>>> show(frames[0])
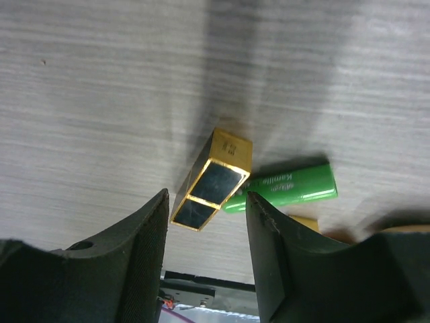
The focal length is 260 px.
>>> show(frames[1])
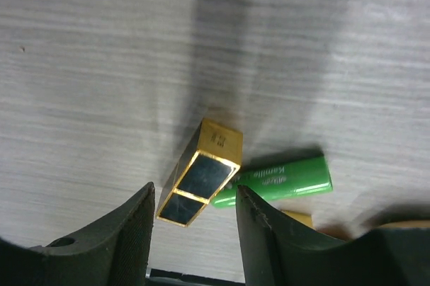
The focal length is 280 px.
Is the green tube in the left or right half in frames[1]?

right

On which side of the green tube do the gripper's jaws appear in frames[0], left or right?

left

